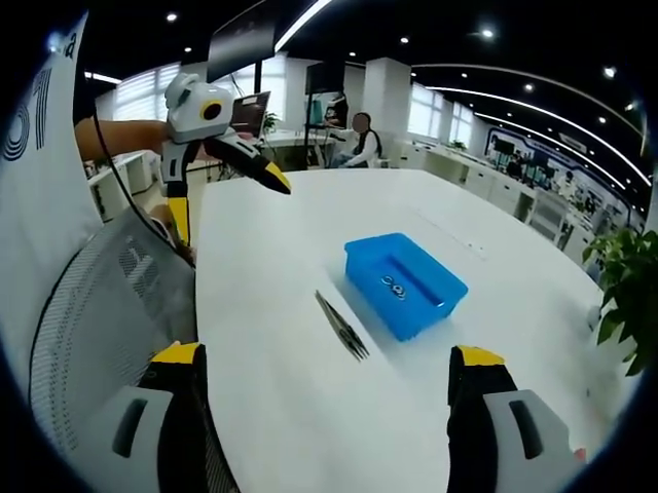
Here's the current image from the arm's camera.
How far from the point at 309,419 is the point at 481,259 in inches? 19.1 inches
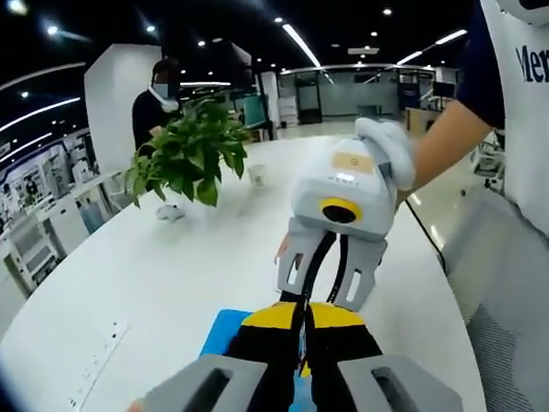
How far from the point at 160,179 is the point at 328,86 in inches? 236.0 inches
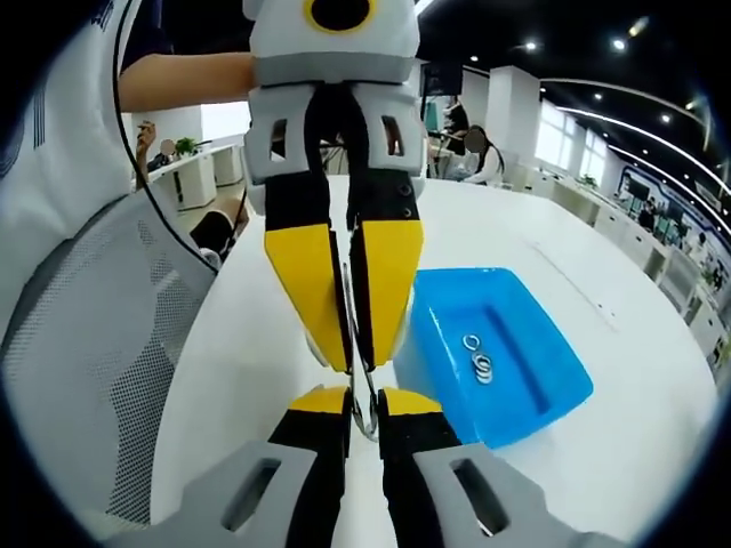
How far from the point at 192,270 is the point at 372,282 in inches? 11.9 inches
